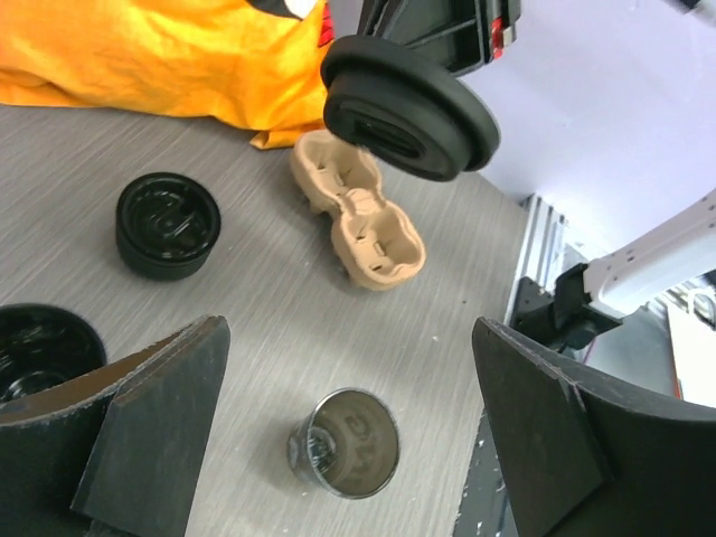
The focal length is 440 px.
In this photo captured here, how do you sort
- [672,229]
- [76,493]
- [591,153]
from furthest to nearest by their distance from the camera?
[591,153], [672,229], [76,493]

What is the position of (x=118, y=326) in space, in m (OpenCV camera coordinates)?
(-0.225, 0.052, 0.407)

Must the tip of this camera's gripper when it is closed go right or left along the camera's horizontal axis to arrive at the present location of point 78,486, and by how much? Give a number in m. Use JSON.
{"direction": "left", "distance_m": 0.041}

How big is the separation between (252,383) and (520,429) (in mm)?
373

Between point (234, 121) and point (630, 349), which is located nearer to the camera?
point (234, 121)

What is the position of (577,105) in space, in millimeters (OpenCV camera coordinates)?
(350, -264, 696)

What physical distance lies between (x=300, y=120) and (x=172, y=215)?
240mm

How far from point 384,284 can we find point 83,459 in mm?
435

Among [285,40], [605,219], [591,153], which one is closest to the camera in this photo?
[285,40]

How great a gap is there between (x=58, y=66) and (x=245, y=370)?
1.161 ft

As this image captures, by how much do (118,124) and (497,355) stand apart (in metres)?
0.520

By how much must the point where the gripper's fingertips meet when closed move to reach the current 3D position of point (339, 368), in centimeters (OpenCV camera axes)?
(-1.8, 9.1, 34.4)

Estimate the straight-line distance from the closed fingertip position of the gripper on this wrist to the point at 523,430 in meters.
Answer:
0.065

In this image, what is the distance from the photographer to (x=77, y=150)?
459mm

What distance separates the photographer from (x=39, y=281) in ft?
1.285

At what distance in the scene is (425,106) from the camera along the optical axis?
0.557 ft

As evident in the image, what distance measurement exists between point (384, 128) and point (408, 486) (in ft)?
1.339

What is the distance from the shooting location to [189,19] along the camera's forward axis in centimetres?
44.8

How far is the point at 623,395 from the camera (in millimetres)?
80

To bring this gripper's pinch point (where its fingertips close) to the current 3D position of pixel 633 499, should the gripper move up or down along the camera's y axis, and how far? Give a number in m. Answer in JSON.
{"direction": "down", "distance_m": 0.016}

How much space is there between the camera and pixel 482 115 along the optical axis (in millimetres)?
173

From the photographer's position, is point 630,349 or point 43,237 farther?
point 630,349

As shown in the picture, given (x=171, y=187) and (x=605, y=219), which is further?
(x=605, y=219)

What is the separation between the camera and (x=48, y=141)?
17.68 inches

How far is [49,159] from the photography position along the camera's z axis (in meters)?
0.442

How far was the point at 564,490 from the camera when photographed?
8.5cm

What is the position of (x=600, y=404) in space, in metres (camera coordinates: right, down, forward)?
(0.041, 0.023, 0.074)
